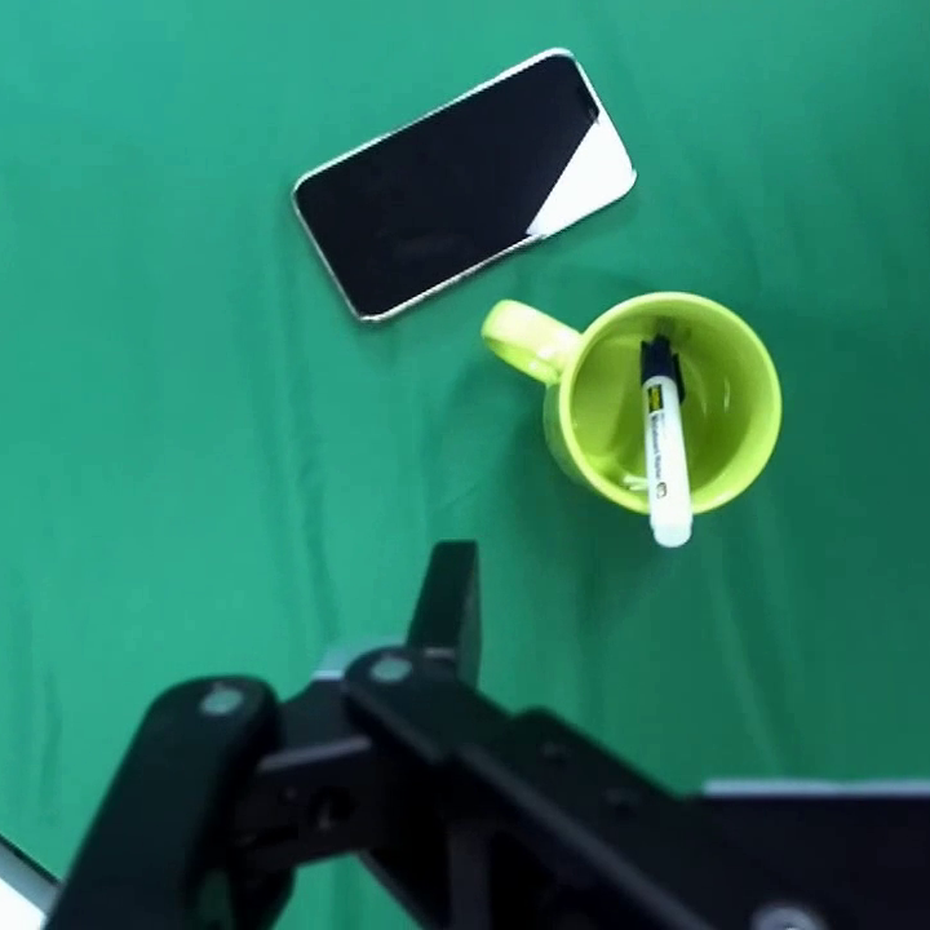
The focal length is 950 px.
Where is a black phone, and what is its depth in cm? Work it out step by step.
Location: (442, 180)
Edge pixels: (321, 260), (606, 113)
Size in pixels = √((606 - 321)² + (260 - 113)²) = 321 px
Actual size ≈ 14.9 cm
Depth = focal length × actual size / size in pixels = 950 × 14.9 / 321 = 44.1 cm
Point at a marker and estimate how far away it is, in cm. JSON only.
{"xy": [668, 451], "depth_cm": 36.3}
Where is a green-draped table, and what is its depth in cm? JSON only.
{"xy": [54, 451], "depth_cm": 42.4}
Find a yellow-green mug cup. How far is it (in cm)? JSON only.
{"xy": [733, 399], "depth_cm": 40.7}
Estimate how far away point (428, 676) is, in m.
0.115
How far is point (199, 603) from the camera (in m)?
0.432
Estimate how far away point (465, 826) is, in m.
0.095
